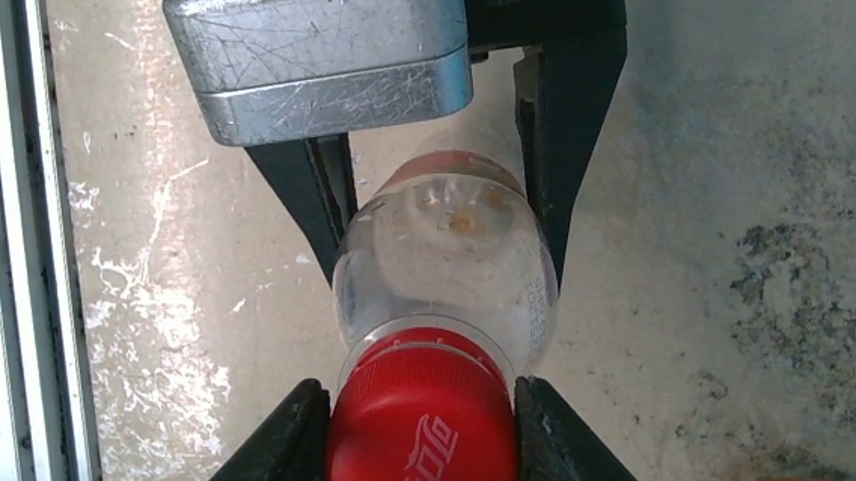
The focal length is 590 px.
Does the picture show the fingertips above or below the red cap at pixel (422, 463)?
Above.
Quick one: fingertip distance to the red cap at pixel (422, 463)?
0.011m.
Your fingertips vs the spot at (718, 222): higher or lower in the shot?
Lower.
